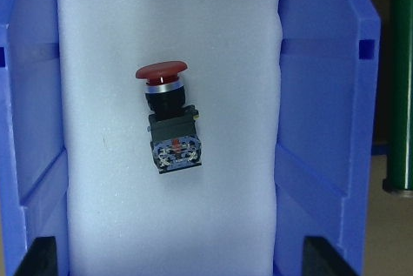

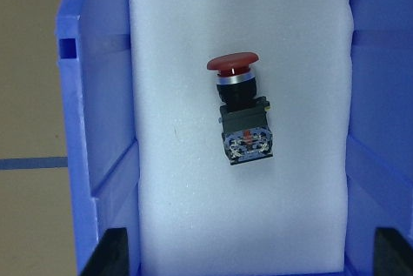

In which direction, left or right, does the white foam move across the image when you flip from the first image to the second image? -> right
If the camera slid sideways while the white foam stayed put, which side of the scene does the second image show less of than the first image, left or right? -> right
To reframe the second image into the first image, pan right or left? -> right
